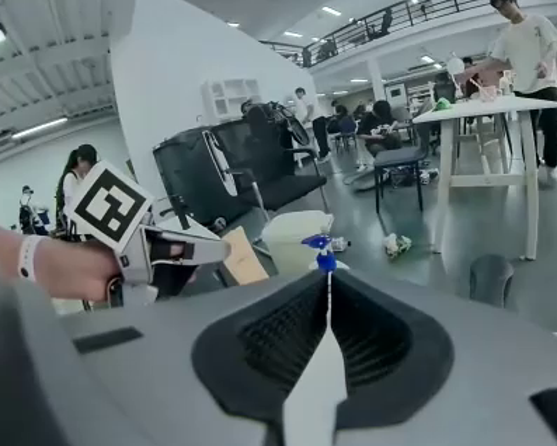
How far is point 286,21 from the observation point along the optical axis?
16.328ft

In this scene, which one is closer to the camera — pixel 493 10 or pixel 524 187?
pixel 524 187

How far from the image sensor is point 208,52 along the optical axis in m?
2.74

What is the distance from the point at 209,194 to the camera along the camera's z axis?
2171 millimetres

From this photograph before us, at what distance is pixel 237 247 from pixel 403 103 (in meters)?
3.99

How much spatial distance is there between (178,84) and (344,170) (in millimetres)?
2709

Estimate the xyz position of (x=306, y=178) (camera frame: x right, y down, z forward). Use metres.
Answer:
(0.191, -0.308, 1.468)

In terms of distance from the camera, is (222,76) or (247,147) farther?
(222,76)

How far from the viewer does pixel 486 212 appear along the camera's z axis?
97.5 cm

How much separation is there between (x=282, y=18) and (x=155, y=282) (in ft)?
26.31

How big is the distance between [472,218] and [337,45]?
6.64m

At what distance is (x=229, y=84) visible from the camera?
3.04 meters

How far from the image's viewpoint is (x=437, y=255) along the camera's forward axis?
3.055 ft

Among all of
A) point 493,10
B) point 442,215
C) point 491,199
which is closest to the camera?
point 442,215

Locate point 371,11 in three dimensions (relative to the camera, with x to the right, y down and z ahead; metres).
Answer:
(2.317, -5.950, 3.689)

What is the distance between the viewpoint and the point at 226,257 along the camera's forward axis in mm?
301

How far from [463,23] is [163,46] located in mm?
5797

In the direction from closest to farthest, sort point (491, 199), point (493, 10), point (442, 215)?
point (442, 215)
point (491, 199)
point (493, 10)

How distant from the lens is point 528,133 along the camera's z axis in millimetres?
387

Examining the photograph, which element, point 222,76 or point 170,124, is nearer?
point 170,124

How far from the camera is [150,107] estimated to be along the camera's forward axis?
7.648ft

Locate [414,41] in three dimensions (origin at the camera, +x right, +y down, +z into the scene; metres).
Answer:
(2.981, -4.133, 3.003)

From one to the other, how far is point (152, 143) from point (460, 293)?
307.6 centimetres
